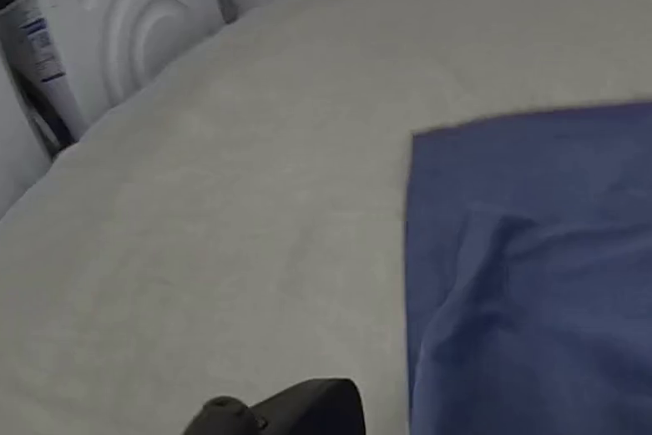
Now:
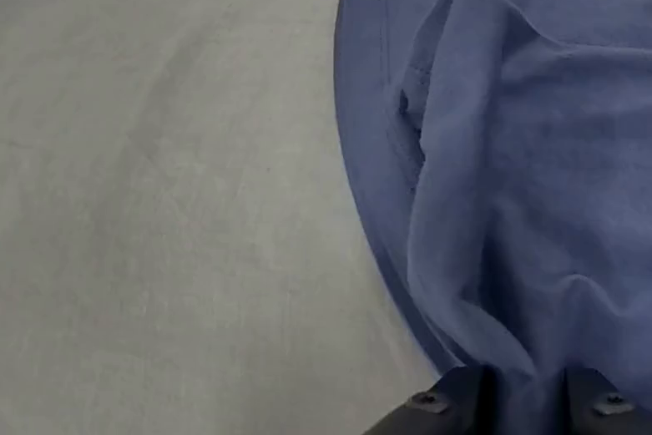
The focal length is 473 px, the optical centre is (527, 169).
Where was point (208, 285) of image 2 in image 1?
[356, 372]
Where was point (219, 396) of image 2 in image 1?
[369, 428]
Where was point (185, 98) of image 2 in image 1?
[316, 262]
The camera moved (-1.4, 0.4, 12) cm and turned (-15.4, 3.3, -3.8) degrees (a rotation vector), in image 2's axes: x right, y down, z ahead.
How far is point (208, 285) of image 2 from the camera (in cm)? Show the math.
In image 1: (356, 372)
Lens distortion: too large to triangulate
Depth by eye ~ 11.5 cm
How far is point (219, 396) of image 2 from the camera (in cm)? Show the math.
In image 1: (369, 428)
Lens distortion: too large to triangulate
Depth by eye ~ 9.6 cm
